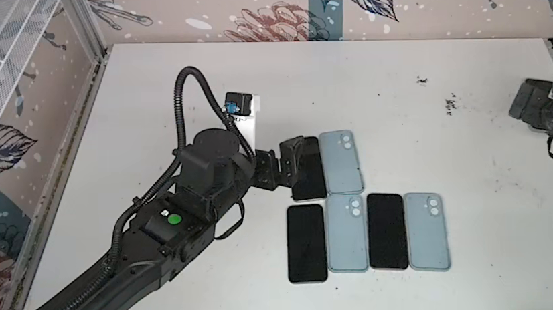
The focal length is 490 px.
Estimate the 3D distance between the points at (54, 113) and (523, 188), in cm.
107.9
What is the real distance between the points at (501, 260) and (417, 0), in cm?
63.1
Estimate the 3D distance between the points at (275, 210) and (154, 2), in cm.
59.7
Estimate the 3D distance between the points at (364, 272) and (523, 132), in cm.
48.7
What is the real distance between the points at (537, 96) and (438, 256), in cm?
33.9
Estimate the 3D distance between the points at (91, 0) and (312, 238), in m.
0.784
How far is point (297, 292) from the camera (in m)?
0.854
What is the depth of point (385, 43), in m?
1.272
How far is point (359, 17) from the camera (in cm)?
124.7
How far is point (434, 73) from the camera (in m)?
1.200
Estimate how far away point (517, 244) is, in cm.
93.3
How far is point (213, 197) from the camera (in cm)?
59.2
